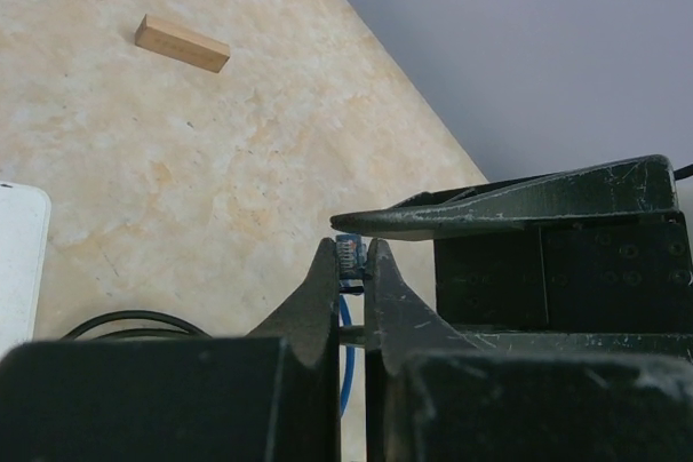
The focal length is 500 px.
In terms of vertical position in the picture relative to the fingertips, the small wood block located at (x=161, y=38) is further up.
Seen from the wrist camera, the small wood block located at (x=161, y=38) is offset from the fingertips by 16.1 cm to the left.
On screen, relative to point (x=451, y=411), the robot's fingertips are higher.
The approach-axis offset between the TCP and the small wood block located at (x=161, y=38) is 27.4 cm.
